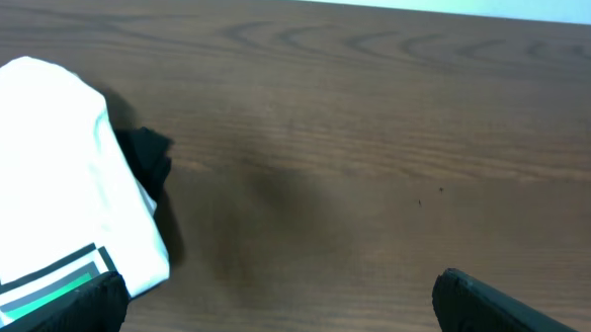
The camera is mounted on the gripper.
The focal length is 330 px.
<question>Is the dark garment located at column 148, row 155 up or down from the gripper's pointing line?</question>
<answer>Go down.</answer>
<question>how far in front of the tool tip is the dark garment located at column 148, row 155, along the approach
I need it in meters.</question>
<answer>The dark garment located at column 148, row 155: 0.276 m.</answer>
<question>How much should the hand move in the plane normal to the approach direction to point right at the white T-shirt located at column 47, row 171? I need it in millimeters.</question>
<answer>Go 201 mm left and 51 mm down.</answer>
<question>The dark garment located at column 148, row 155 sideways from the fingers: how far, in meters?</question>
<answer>Just about 0.153 m left.</answer>
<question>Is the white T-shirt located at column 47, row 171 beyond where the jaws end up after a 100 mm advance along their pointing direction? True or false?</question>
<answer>True.</answer>
